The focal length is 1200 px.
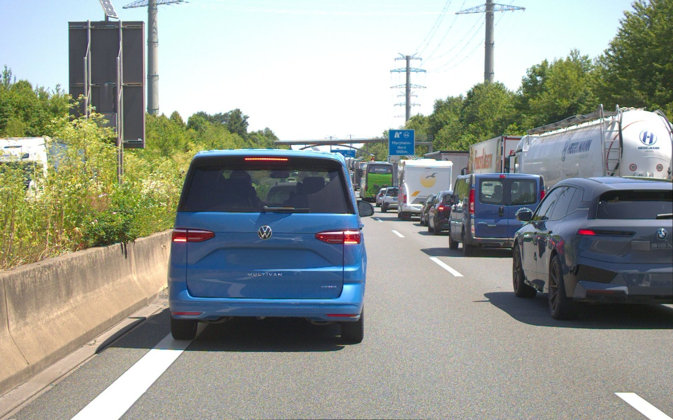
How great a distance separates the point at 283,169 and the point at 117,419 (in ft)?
12.6

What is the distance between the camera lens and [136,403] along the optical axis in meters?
8.49

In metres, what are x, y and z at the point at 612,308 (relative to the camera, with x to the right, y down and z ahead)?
(3.18, 1.16, 13.74)

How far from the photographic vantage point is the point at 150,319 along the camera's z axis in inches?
560

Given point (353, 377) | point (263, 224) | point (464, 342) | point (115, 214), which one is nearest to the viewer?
point (353, 377)

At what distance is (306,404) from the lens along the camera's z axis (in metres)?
8.49

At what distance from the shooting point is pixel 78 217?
13.3m

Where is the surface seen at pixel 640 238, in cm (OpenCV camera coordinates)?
(329, 35, 1288)

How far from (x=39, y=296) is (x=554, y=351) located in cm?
479

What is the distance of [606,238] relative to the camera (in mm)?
13124

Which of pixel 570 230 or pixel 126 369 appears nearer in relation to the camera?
pixel 126 369

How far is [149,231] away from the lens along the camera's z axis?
1553 centimetres

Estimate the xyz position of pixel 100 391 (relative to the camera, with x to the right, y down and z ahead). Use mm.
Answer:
(-1738, 1371, 8920)

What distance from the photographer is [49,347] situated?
10.3 m

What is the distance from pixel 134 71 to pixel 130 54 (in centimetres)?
28

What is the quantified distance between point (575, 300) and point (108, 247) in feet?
18.1

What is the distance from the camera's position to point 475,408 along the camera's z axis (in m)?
8.47

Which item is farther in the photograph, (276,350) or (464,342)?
(464,342)

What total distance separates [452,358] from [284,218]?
6.50ft

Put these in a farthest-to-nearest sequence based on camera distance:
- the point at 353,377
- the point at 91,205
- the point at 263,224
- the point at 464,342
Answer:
the point at 91,205, the point at 464,342, the point at 263,224, the point at 353,377

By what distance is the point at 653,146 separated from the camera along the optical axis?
3132cm

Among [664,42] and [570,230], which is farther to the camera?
[664,42]

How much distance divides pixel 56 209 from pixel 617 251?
19.6 ft
